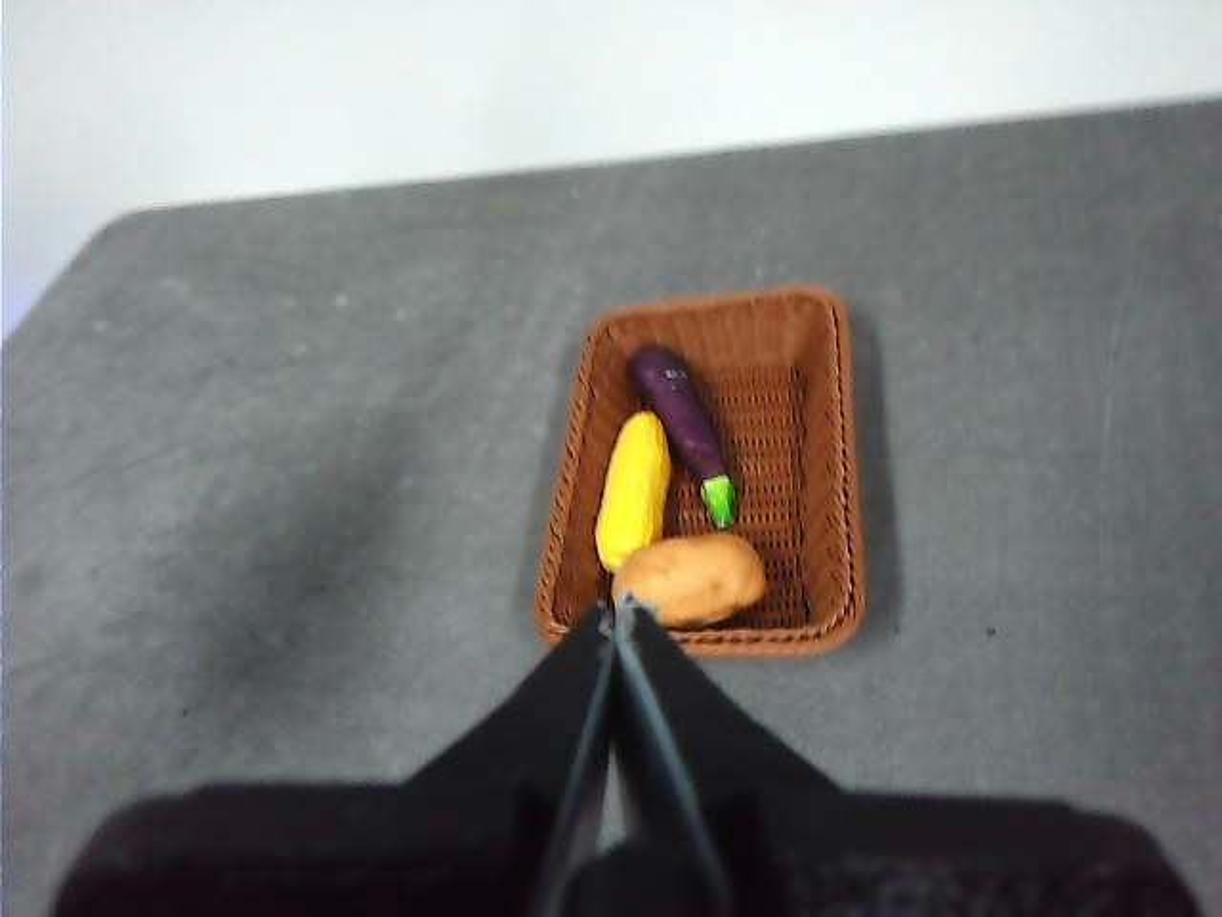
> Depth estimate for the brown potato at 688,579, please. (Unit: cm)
~49.8 centimeters
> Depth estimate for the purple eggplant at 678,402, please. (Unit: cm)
~60.2 centimeters
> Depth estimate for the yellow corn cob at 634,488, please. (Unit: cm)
~56.3 centimeters
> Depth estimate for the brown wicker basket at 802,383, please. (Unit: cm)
~63.5 centimeters
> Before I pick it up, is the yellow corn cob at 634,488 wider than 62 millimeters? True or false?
False
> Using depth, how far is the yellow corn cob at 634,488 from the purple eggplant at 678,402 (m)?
~0.077 meters
